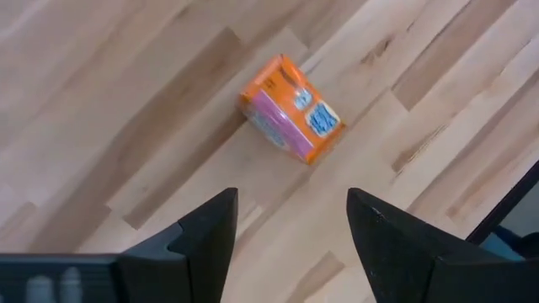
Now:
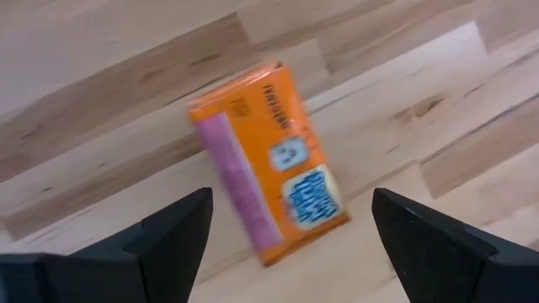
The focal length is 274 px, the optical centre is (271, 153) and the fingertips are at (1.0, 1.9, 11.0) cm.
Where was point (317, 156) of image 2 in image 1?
[317, 96]
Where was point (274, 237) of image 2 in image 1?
[309, 146]
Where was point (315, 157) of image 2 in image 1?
[316, 97]
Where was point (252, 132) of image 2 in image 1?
[279, 95]
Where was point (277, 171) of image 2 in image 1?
[299, 111]
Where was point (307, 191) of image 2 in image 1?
[318, 116]
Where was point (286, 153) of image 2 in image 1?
[301, 99]
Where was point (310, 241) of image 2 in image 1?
[329, 142]
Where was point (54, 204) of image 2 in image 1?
[151, 198]
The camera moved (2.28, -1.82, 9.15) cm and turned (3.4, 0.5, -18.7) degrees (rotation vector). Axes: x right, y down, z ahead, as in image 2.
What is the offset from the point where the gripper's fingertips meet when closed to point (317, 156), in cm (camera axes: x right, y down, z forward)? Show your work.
Same point in image 1: (317, 96)
Lens distortion: small
Without the rotation = (317, 96) rotated by (-3.4, -0.5, 18.7) degrees = (327, 130)
Shift in y = 130 − 156 = -26 px
Pixels from centre = 130 − 153 = -23 px
Depth = (focal length × move down − pixels from centre × move ahead) / shift = (274 × (-1.82) − (-23) × 9.15) / (-26) = (-498.68 − (-210.45)) / (-26) = -288.23 / (-26) = 11.1 cm
Right of the camera = (x − centre x) × depth / focal length = (317 − 271) × 11.1 / 274 = 1.9 cm
Down from the camera = (y − centre y) × depth / focal length = (156 − 153) × 11.1 / 274 = 0.1 cm
Offset = (right, down, depth) − fingertips = (1.9, 0.1, 11.1) − (1.0, 1.9, 11.0) = (0.9, -1.8, 0.1) cm
Would closing now pinch that exact spot? maybe
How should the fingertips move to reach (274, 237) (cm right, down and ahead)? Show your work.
Same point in image 1: (309, 146)
Lens distortion: small
Without the rotation = (309, 146) rotated by (-3.4, -0.5, 18.7) degrees = (304, 174)
Shift in y = 174 − 237 = -63 px
Pixels from centre = 174 − 153 = 21 px
Depth = (focal length × move down − pixels from centre × move ahead) / shift = (274 × (-1.82) − 21 × 9.15) / (-63) = (-498.68 − 192.15) / (-63) = -690.83 / (-63) = 11.0 cm
Right of the camera = (x − centre x) × depth / focal length = (274 − 271) × 11.0 / 274 = 0.1 cm
Down from the camera = (y − centre y) × depth / focal length = (237 − 153) × 11.0 / 274 = 3.4 cm
Offset = (right, down, depth) − fingertips = (0.1, 3.4, 11.0) − (1.0, 1.9, 11.0) = (-0.9, 1.5, 0.0) cm
Would closing now pinch that exact spot? maybe
